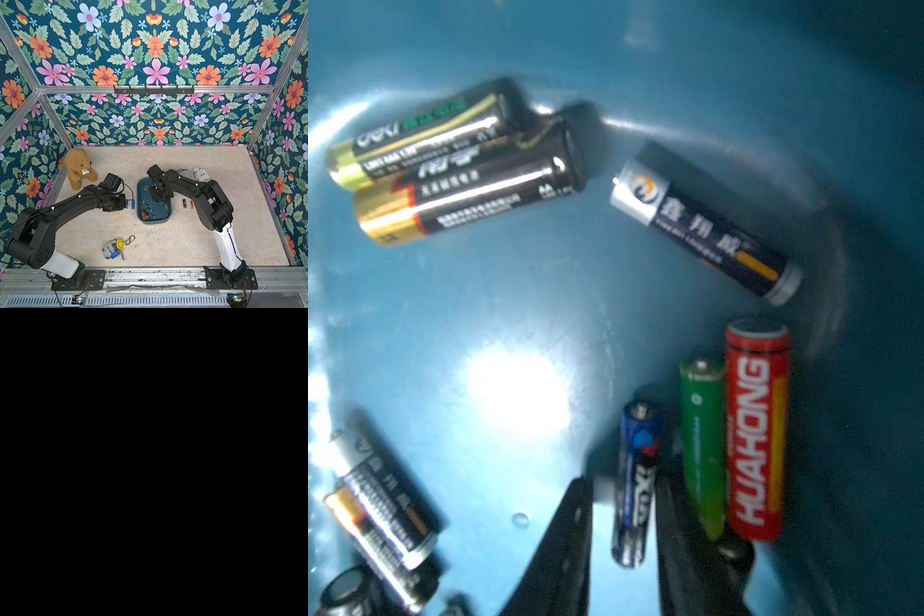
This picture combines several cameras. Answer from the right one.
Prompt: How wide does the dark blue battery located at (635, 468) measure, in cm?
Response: 1.0 centimetres

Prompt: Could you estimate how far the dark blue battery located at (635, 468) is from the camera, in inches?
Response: 3.4 inches

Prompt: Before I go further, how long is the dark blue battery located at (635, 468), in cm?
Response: 4.4 centimetres

